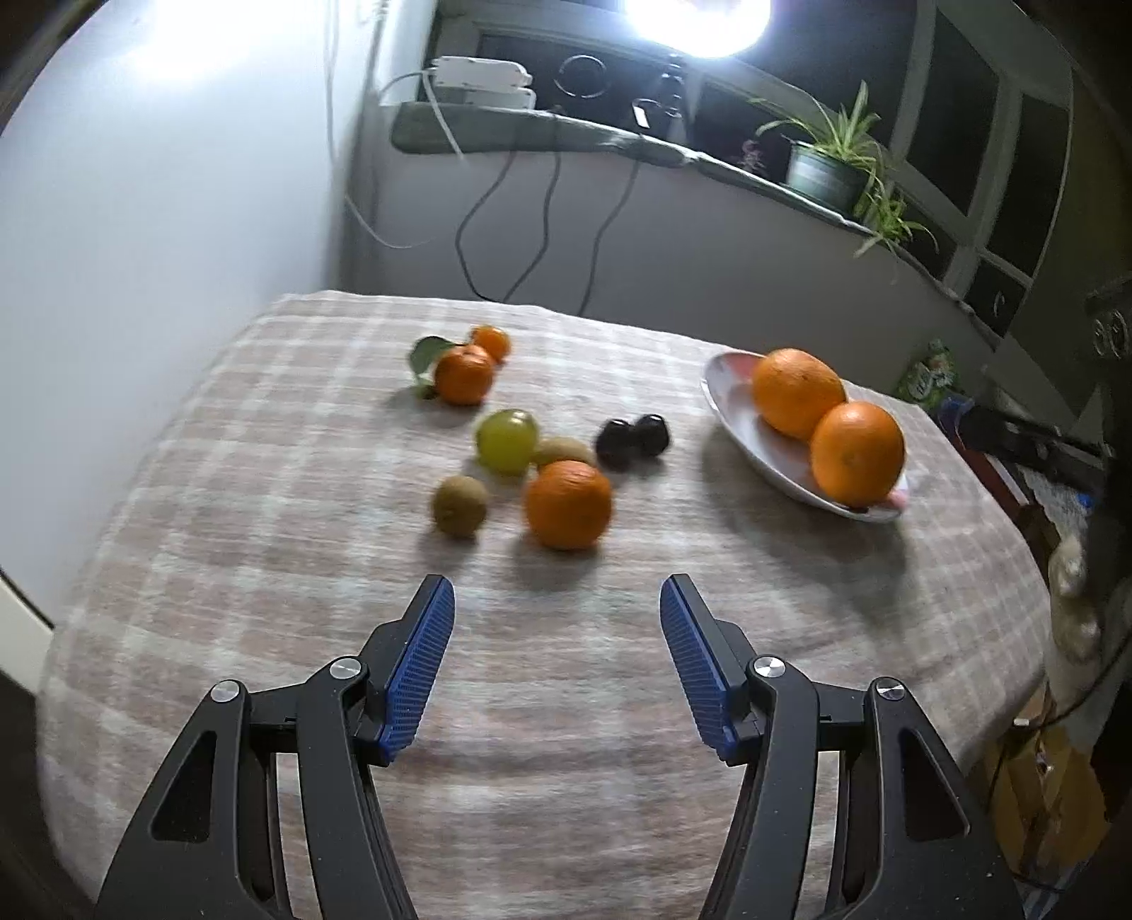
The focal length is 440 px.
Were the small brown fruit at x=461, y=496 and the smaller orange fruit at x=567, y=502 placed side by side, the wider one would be the smaller orange fruit.
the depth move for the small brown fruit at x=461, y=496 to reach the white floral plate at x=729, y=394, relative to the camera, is farther
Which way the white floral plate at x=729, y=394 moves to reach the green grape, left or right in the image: left.
